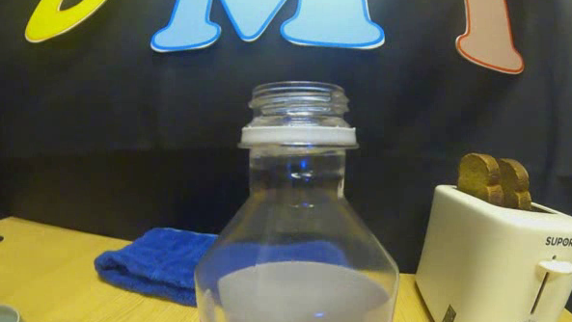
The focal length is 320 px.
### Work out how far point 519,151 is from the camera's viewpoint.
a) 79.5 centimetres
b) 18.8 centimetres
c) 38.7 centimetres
c)

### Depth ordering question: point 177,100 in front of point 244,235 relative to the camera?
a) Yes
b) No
b)

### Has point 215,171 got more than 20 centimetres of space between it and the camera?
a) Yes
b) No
a)

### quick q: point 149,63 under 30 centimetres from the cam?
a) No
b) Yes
a)

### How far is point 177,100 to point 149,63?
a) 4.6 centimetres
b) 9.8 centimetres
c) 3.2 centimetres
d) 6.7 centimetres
b)

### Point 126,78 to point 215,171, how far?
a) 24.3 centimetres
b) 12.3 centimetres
a)

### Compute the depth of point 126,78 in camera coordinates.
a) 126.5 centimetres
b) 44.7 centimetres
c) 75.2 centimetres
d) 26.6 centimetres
b)

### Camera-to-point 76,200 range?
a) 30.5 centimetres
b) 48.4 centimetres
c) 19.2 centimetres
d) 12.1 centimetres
b)

